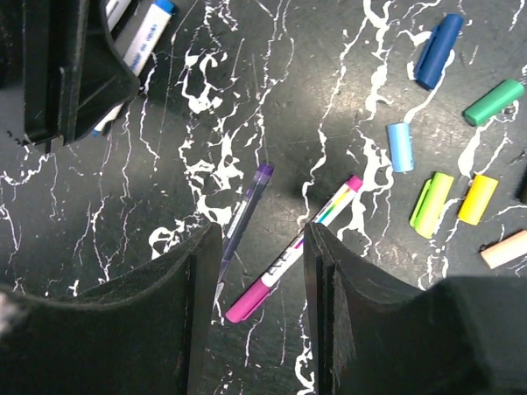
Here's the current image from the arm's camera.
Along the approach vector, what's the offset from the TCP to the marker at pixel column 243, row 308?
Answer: 0.012 m.
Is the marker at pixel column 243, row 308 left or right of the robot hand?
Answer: Left.
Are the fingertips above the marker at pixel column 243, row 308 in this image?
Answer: Yes.
